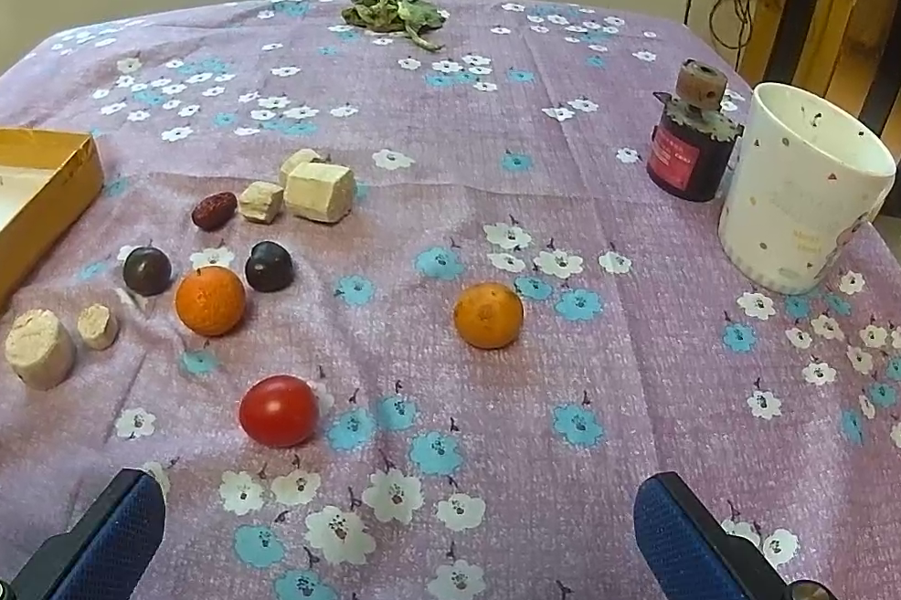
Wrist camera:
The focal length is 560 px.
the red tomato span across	0.032 metres.
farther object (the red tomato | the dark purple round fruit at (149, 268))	The dark purple round fruit.
